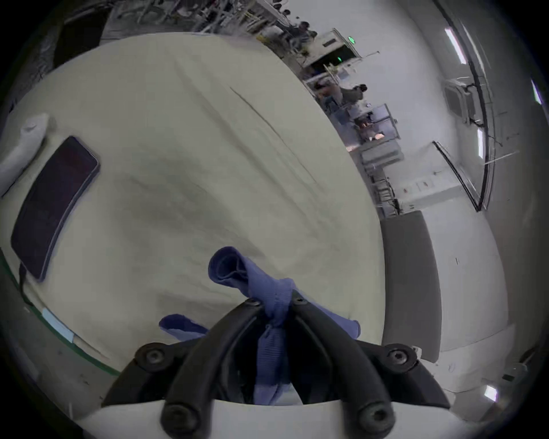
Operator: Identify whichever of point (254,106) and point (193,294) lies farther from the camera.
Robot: The more distant is point (254,106).
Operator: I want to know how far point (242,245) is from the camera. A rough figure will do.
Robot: It's roughly 0.24 meters from the lens.
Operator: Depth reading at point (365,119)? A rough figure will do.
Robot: 5.50 meters.
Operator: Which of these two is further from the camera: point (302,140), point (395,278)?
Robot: Point (395,278), it's more distant.
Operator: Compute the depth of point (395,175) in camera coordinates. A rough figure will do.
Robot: I'd say 6.37 meters.
